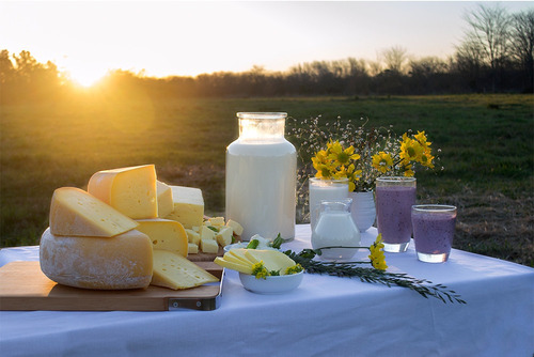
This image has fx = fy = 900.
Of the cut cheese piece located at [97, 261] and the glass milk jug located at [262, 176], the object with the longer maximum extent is the glass milk jug.
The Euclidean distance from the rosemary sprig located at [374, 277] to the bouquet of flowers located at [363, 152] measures 0.45 m.
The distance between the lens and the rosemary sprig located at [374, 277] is 1.37 m.
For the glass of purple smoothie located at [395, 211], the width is 0.06 m.
